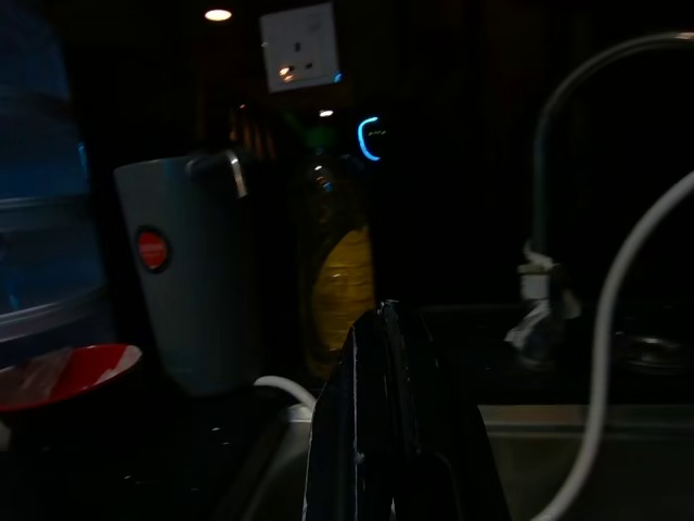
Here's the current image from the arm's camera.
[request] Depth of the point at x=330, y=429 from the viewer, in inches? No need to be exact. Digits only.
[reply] 3
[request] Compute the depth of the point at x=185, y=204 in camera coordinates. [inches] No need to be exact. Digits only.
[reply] 17
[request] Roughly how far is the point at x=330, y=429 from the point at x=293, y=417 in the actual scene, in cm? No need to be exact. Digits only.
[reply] 41
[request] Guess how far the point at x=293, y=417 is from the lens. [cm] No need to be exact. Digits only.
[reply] 45
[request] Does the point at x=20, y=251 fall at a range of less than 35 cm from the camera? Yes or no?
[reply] No.
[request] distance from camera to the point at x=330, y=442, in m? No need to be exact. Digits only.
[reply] 0.07
